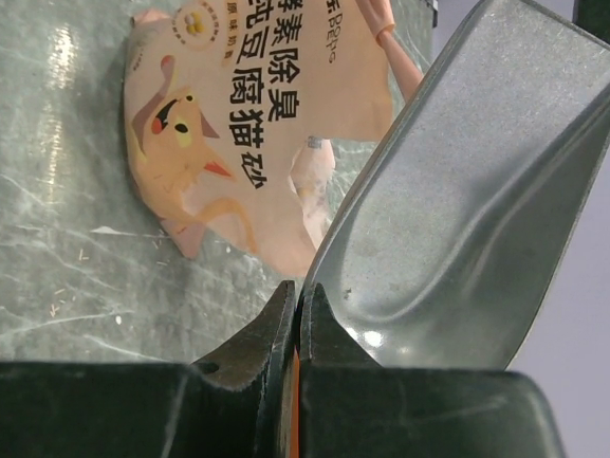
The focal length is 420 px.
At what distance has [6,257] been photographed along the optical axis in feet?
1.134

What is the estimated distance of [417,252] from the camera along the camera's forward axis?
0.163 meters

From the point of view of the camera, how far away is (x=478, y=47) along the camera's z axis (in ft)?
0.436

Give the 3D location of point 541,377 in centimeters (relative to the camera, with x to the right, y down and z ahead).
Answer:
(39.2, 24.5, 66.8)

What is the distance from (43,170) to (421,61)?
2.280 feet

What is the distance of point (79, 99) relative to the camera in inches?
15.21

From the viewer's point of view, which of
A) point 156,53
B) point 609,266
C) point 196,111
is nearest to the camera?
point 196,111

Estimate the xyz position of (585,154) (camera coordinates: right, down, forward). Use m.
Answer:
(0.092, -0.024, 0.133)

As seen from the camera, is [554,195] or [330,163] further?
[330,163]

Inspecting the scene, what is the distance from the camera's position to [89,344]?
0.387 meters

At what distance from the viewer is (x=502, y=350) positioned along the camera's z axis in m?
0.145

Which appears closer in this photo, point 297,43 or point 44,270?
point 297,43

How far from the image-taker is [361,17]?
9.66 inches

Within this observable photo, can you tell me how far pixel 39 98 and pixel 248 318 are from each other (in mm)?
314

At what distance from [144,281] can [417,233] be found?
34.0 cm

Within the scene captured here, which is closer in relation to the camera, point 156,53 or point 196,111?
point 196,111

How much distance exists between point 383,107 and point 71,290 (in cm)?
31.6

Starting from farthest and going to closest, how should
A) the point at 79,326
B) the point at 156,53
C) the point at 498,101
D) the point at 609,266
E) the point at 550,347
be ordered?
the point at 550,347, the point at 609,266, the point at 79,326, the point at 156,53, the point at 498,101

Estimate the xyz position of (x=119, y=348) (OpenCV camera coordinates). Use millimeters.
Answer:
(-181, 117, 407)

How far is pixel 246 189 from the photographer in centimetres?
33.1

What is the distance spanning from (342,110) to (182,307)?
11.50 inches

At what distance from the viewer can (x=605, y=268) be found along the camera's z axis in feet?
2.031

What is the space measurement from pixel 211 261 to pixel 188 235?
0.154 ft
